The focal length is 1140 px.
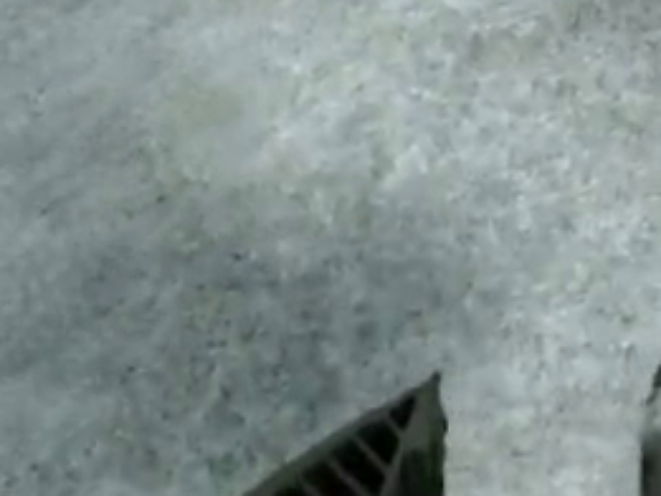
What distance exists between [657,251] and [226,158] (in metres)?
0.083

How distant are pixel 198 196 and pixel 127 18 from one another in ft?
0.136

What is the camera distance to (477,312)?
198 millimetres

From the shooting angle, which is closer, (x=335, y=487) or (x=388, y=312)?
(x=335, y=487)

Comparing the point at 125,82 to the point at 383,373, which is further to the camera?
the point at 125,82

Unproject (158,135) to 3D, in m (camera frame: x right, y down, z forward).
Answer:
(-0.033, -0.022, 0.227)

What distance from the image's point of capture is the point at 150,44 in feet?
0.763

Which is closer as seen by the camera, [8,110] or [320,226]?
[320,226]

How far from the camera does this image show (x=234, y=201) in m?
0.219

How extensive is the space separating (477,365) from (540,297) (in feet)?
0.053

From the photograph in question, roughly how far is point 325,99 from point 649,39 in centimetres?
6.1

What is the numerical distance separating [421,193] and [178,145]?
0.164ft

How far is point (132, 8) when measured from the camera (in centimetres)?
23.6

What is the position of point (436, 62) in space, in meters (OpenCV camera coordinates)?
(0.020, -0.034, 0.211)

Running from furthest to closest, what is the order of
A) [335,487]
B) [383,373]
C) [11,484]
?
[11,484] → [383,373] → [335,487]

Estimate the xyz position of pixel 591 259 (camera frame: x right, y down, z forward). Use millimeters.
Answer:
(45, 2, 193)

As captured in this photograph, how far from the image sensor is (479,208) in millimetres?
202

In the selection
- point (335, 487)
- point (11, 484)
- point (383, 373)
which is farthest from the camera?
point (11, 484)

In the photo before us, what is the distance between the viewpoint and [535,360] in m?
0.192

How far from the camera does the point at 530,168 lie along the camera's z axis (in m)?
0.200

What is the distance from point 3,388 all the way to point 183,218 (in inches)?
1.82

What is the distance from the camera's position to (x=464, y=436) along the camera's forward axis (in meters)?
0.193

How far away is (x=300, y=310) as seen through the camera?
0.687ft
